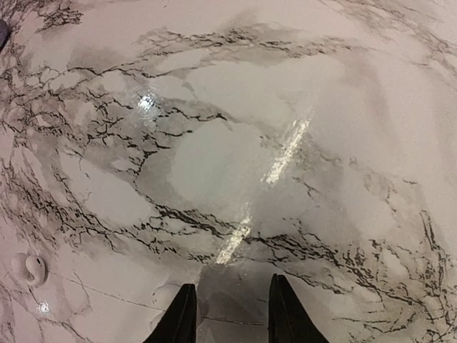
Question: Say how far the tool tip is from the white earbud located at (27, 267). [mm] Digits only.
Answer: 125

